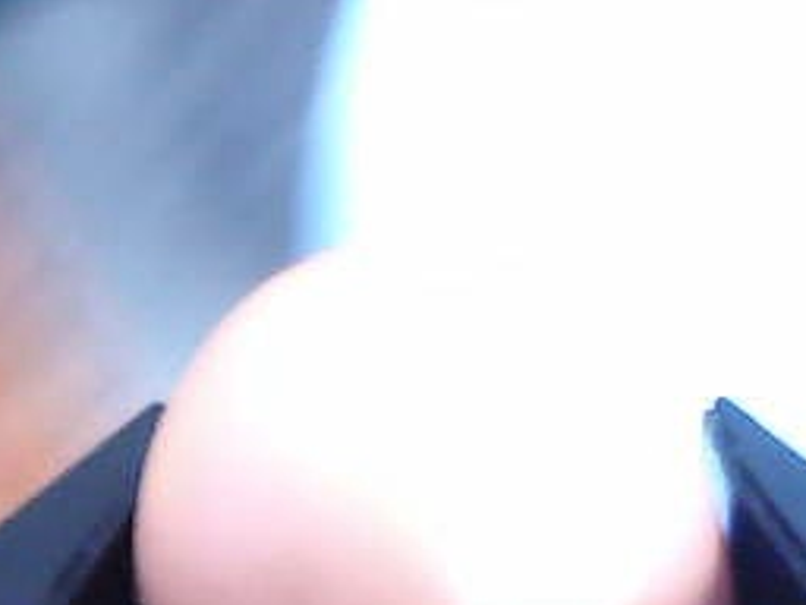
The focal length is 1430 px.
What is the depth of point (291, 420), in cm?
9.5
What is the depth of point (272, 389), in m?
0.097
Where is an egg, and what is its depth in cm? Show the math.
Position in the image: (432, 568)
Edges: (136, 553), (722, 553)
Size in the image = 722 − 136 = 586 px
Real size ≈ 4.0 cm
Depth = focal length × real size ÷ size in the image = 1430 × 4.0 ÷ 586 = 9.8 cm
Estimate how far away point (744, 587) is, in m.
0.107
